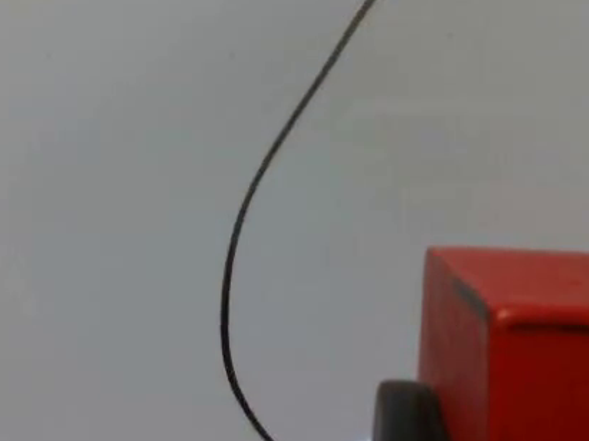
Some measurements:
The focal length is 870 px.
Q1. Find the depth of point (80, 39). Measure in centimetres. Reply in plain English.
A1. The depth at point (80, 39) is 18.3 cm.

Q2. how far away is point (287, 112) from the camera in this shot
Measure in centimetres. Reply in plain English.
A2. The range from the camera to point (287, 112) is 18.1 cm.

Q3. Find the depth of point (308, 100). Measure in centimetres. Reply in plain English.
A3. The distance between the lens and point (308, 100) is 18.0 cm.

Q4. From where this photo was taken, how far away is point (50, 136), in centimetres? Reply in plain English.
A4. The depth at point (50, 136) is 18.5 cm.

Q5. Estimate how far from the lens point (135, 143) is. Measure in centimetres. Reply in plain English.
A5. Relative to the camera, point (135, 143) sits at a depth of 18.4 cm.

